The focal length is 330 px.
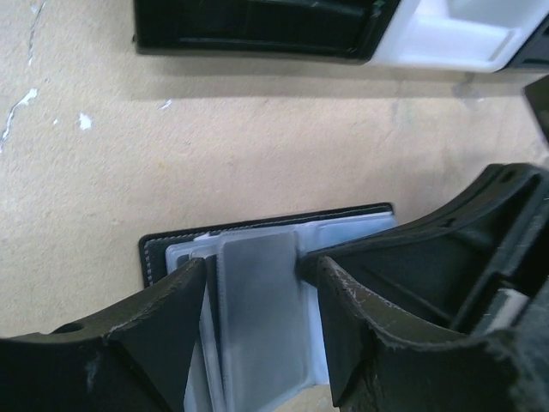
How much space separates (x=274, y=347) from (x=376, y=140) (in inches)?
5.66

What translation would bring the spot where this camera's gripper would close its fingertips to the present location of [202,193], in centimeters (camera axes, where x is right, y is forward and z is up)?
(-3.1, 2.2, 3.3)

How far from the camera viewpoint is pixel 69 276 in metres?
0.144

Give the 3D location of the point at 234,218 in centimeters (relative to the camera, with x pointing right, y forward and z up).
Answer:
(-2.4, 17.8, -0.5)

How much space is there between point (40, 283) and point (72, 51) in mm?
101

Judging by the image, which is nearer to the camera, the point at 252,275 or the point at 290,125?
the point at 252,275

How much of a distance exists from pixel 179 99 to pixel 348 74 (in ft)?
0.357

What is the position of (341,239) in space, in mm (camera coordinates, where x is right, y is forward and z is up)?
(38, 200, -19)

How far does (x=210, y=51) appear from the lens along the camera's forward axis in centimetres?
14.0

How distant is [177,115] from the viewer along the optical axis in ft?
0.538

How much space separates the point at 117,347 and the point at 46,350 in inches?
0.83

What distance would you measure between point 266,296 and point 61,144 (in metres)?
0.119

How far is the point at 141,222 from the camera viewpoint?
158mm

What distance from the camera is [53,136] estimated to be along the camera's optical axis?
5.55 inches

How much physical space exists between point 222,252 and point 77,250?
6.4cm

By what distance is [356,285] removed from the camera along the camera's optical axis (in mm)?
107

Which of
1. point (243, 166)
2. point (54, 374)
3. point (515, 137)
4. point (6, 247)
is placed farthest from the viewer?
point (515, 137)

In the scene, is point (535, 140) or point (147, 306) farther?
point (535, 140)

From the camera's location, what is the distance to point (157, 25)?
0.124 meters

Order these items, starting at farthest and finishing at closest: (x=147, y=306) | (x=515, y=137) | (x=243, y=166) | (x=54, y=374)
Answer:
(x=515, y=137) → (x=243, y=166) → (x=147, y=306) → (x=54, y=374)

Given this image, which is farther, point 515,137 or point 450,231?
point 515,137

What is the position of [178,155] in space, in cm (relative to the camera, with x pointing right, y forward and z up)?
(-4.9, 16.5, 2.6)

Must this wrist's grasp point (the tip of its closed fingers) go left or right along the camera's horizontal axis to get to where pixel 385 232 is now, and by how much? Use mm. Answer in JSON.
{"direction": "right", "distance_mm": 66}

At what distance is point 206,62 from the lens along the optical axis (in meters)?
0.170

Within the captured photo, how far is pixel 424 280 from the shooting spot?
0.162m

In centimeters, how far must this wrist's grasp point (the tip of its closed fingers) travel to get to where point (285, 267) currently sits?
3.5

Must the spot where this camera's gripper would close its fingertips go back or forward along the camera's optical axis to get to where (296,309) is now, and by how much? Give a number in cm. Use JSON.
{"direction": "forward", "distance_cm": 3.7}
